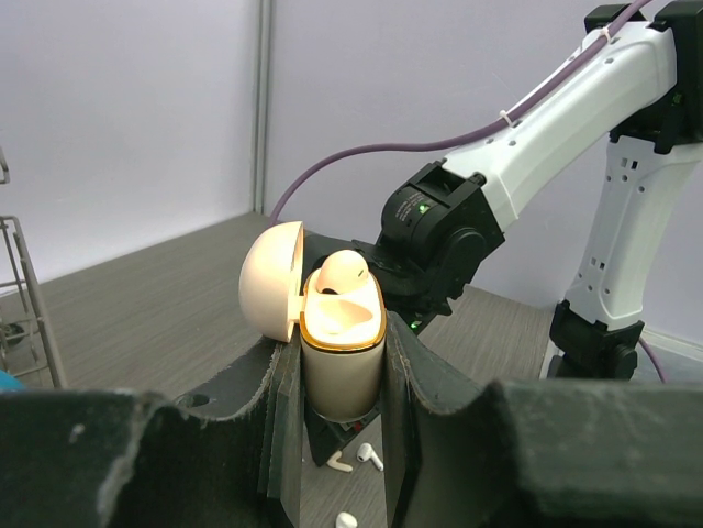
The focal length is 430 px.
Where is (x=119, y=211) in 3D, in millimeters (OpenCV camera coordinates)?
(-419, -98, 768)

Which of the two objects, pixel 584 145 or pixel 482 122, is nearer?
pixel 584 145

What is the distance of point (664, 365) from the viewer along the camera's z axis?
26.23 inches

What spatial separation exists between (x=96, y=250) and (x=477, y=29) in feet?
2.482

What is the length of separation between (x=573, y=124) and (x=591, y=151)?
1.480ft

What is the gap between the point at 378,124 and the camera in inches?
33.79

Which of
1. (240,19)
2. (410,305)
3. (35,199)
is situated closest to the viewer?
(410,305)

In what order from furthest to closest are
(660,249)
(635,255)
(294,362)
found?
(660,249), (635,255), (294,362)

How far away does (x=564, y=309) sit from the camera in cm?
49.1

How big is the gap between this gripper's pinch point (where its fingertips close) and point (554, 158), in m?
0.251

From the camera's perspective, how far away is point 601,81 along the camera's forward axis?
30.7cm

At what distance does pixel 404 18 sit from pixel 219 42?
0.362 m

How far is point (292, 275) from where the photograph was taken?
0.107 meters

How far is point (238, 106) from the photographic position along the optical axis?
937 millimetres

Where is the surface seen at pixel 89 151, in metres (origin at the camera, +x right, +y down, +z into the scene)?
(-0.424, -0.185, 0.688)

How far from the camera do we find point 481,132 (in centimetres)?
32.9

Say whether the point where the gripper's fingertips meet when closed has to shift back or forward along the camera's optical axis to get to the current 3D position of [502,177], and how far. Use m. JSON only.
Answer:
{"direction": "forward", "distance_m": 0.156}

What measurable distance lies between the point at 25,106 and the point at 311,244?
563mm

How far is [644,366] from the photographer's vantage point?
0.648 metres

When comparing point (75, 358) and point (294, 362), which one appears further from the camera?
point (75, 358)

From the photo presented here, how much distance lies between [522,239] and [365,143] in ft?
1.191

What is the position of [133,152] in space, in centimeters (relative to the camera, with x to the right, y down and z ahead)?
(-38.7, -20.1, 75.5)

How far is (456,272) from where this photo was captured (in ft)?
0.992

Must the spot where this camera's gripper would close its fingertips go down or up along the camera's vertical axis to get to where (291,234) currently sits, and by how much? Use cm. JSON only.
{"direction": "up", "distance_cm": 2.6}

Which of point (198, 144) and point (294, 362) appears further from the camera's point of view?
point (198, 144)

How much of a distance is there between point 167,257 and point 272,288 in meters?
0.752

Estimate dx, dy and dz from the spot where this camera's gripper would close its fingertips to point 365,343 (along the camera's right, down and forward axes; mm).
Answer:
(6, 0, -46)
